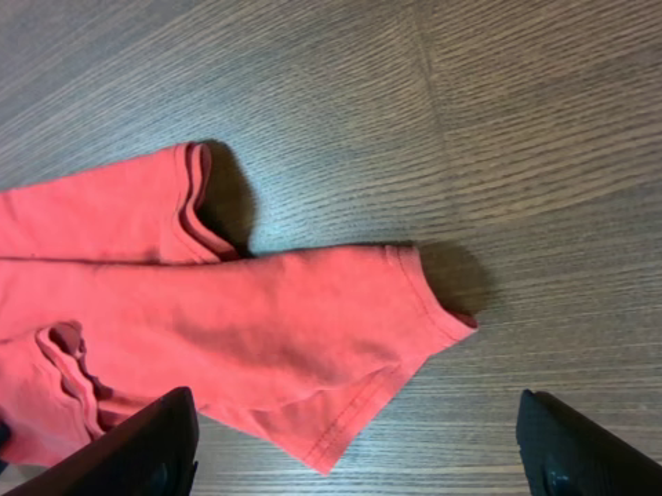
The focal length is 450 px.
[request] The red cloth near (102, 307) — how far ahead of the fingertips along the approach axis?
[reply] approx. 17.2cm
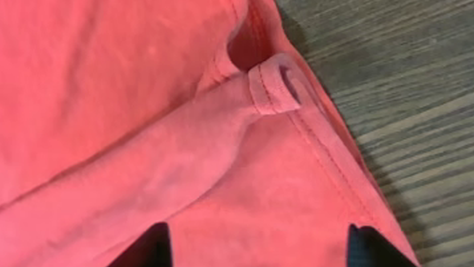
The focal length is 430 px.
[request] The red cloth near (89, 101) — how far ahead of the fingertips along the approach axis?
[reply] approx. 13.5cm
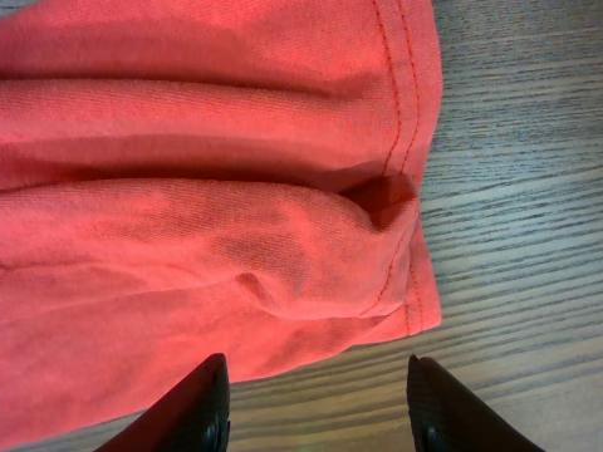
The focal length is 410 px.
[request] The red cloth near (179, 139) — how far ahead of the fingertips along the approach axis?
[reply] approx. 4.8cm
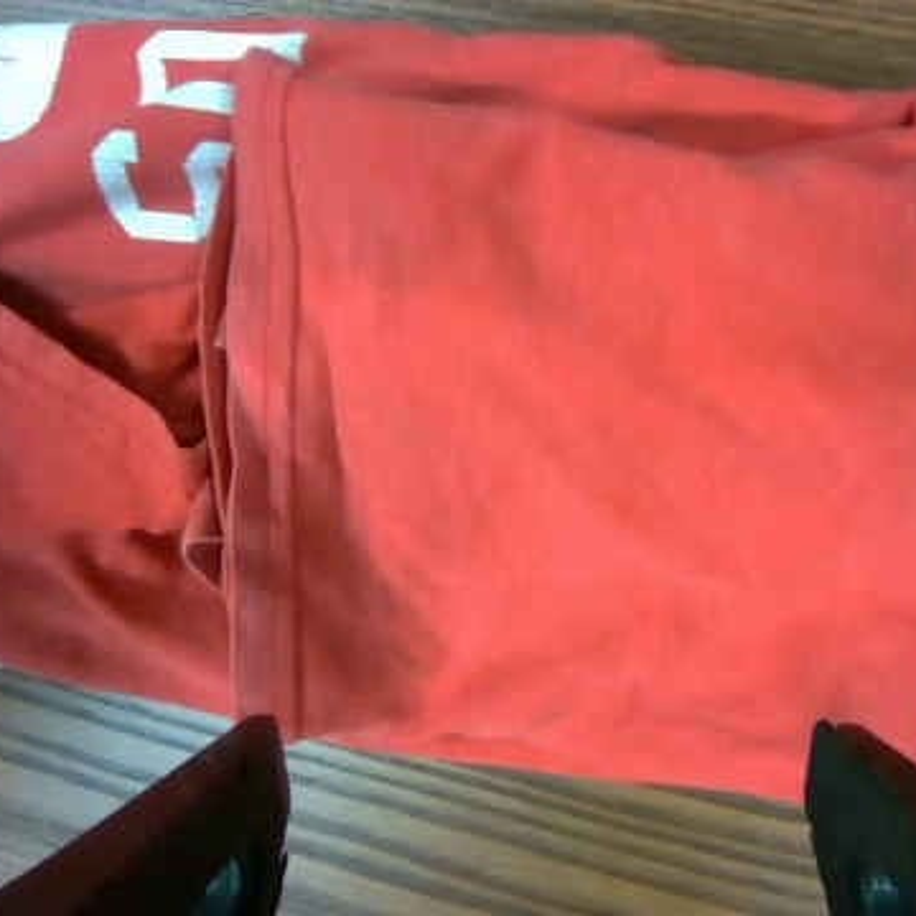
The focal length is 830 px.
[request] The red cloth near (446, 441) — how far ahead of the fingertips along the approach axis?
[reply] approx. 10.3cm
